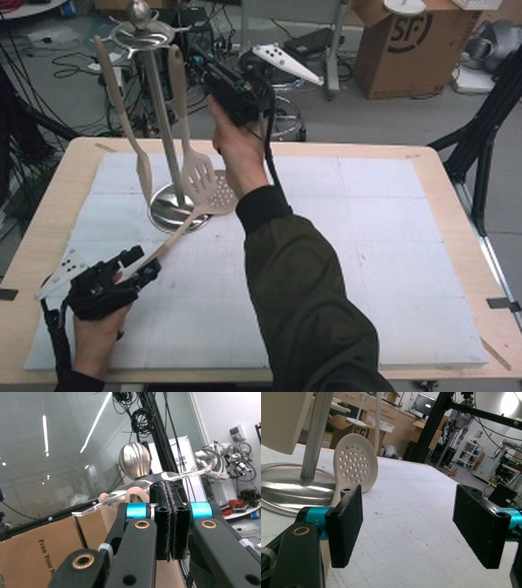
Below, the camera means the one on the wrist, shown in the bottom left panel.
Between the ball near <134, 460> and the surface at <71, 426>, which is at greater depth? the surface at <71, 426>
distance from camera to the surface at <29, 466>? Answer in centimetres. It's 240.5 centimetres away.
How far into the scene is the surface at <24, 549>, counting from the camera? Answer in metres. 1.523 metres.
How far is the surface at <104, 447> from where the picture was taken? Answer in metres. About 2.833 metres from the camera.
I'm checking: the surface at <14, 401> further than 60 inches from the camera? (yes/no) yes
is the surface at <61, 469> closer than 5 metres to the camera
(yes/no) yes
